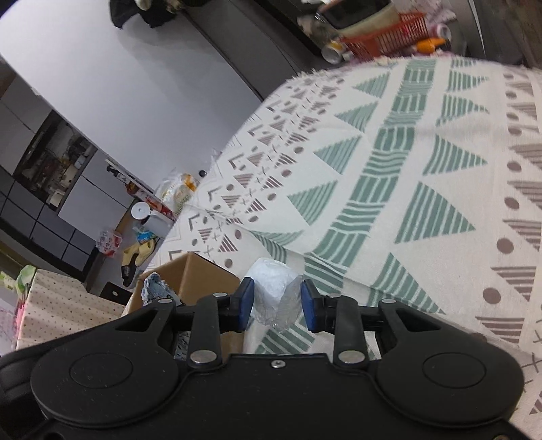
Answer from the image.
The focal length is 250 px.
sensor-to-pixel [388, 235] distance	22.9 cm
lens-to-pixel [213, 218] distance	45.1 cm
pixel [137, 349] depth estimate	5.3 cm
